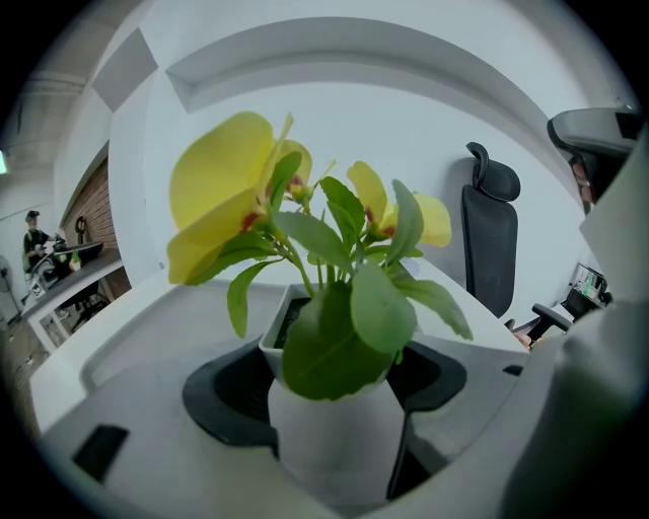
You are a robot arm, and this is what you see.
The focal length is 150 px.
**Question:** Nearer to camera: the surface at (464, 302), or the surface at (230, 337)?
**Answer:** It's the surface at (230, 337).

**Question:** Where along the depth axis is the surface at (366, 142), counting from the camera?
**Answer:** Maybe 0.410 m.

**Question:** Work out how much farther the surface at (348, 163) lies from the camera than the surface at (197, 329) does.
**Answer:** The surface at (348, 163) is 0.278 m farther back.

